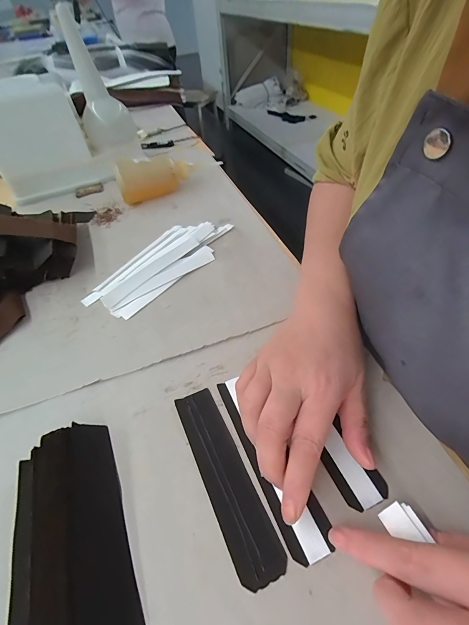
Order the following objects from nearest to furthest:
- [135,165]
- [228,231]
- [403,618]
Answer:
[403,618]
[228,231]
[135,165]

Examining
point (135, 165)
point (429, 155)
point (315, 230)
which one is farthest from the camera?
point (135, 165)

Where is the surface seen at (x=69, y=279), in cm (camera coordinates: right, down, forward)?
(-21.1, -4.2, 41.4)

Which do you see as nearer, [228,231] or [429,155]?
[429,155]

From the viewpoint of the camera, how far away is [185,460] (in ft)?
0.81

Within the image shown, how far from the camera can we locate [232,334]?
326 millimetres

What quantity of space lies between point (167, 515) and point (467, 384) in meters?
0.20

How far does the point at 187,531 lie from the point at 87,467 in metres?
0.09

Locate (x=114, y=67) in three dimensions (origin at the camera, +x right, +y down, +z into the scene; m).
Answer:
(-0.379, -0.776, 1.025)

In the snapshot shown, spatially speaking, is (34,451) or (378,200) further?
(34,451)

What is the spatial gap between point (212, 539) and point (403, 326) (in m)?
0.18

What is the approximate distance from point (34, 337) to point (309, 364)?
294mm

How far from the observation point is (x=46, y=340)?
1.129 feet

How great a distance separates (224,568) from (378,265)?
21.6 cm

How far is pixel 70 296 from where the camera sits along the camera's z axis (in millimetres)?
389

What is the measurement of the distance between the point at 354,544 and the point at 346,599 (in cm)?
3.2

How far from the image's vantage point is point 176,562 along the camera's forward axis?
0.20 meters

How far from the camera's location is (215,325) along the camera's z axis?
1.104 ft

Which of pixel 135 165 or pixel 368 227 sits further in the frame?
pixel 135 165

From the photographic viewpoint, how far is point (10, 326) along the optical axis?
1.177ft

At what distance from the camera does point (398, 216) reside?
7.93 inches

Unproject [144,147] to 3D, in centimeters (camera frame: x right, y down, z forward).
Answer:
(-19.7, -36.3, 71.1)

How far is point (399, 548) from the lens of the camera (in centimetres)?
17.5
